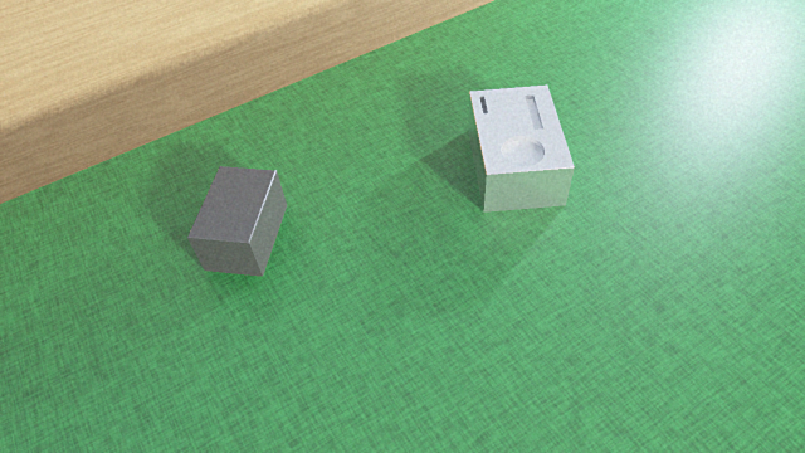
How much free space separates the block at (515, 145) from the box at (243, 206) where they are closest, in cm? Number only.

16.2

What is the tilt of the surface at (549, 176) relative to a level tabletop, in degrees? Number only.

90

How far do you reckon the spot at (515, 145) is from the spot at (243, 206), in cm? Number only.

21.7

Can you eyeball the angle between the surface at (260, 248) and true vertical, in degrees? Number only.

0

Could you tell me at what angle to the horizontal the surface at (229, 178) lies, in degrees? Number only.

0

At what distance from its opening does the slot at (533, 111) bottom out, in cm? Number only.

0.5

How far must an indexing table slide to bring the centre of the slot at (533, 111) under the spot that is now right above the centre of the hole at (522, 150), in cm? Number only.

4.7

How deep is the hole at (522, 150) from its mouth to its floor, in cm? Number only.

0.5

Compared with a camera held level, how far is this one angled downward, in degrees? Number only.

51

